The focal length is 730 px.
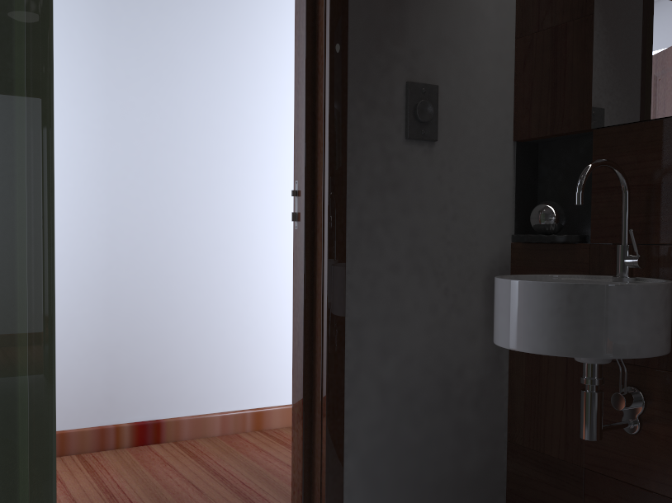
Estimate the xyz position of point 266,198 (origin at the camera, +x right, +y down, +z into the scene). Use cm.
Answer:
(-34, -26, 363)

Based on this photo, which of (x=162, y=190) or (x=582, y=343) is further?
(x=162, y=190)

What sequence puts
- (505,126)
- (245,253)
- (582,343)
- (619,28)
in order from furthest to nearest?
(245,253) → (505,126) → (619,28) → (582,343)

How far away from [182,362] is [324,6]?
1.98 meters

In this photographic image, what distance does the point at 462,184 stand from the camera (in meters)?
2.22

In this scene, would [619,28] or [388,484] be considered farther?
[388,484]

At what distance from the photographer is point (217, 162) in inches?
138

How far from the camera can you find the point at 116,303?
327cm

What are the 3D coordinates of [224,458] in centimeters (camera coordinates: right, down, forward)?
(-49, 90, 315)

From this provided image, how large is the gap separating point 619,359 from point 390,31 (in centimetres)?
110

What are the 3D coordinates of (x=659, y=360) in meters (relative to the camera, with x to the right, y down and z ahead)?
(0.82, 0.28, 1.85)

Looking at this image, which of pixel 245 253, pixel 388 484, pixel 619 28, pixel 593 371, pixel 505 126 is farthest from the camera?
pixel 245 253

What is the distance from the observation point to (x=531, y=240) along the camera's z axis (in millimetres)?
2103

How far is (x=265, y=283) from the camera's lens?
3.63 meters

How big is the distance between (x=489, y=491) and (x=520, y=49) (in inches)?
54.6

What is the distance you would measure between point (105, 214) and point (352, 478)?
179 centimetres

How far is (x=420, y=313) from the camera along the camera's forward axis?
84.6 inches

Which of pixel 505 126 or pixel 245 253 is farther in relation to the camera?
pixel 245 253

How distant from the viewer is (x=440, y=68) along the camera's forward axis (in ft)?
7.11

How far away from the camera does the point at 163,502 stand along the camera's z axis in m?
2.61

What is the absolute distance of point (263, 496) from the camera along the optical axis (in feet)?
8.79

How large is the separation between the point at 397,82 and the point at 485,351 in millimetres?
865

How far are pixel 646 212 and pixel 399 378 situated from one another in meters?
0.81
